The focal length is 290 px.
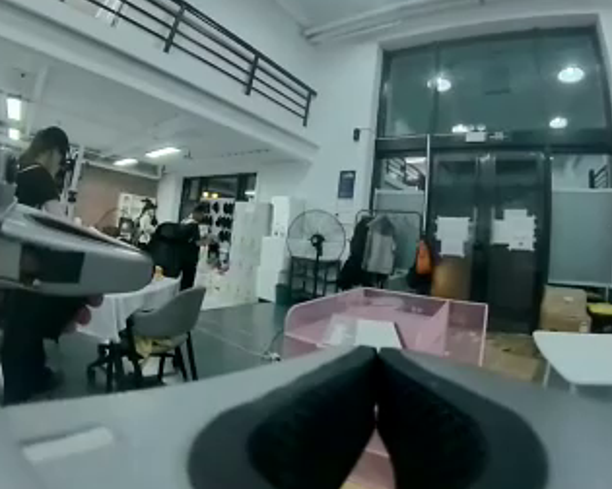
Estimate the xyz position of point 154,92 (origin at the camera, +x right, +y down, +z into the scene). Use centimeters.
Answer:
(-170.7, -156.2, 286.0)

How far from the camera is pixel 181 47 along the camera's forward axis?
304.8 cm

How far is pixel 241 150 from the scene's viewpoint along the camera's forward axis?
4836mm

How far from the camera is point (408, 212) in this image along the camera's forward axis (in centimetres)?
396.8

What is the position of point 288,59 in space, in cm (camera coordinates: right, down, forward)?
(-41.9, -308.8, 441.1)

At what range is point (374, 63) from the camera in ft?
13.747

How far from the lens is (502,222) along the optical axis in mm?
3238

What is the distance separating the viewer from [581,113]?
8.093ft

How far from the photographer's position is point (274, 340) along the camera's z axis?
314.0 cm

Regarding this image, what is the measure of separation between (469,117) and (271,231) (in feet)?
12.026

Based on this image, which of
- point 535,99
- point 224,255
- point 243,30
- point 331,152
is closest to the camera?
point 535,99

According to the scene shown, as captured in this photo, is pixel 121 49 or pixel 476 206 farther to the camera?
pixel 476 206

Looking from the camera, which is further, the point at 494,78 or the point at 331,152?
the point at 331,152

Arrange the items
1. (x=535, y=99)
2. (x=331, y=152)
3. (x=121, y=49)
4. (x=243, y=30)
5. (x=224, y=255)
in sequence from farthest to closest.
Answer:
(x=224, y=255), (x=331, y=152), (x=243, y=30), (x=535, y=99), (x=121, y=49)

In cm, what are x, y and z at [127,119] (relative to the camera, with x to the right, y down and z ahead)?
(-253.0, -160.9, 367.3)

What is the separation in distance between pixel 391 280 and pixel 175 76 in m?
3.845

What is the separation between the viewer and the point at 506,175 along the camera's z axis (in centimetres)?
318.8

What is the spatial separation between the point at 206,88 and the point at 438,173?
3293 mm

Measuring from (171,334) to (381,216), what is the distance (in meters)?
3.143

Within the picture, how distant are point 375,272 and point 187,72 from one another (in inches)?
138.48

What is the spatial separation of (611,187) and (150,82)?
5575mm

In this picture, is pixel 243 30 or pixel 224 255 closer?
pixel 243 30

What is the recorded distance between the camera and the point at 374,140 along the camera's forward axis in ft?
14.318
